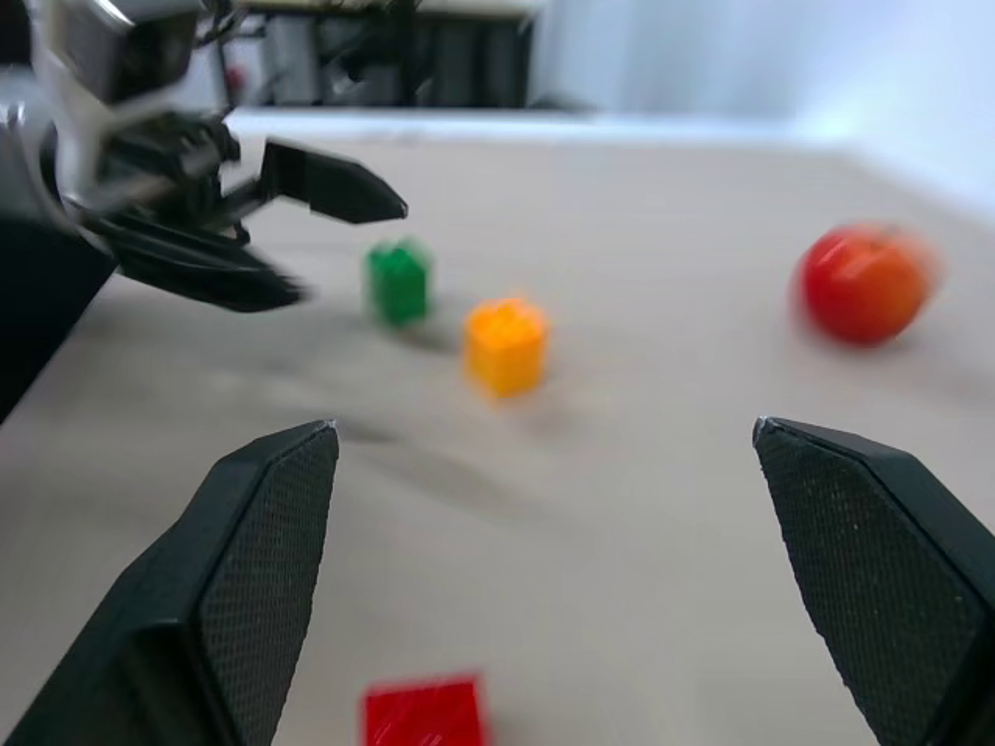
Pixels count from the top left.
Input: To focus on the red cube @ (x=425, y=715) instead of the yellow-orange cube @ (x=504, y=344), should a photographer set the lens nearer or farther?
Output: Nearer.
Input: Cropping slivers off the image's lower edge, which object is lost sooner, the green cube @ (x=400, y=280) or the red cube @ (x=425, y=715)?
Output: The red cube.
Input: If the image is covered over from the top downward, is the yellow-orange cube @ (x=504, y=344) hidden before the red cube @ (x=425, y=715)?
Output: Yes.
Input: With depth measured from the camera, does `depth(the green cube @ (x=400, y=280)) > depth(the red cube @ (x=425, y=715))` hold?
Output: Yes.
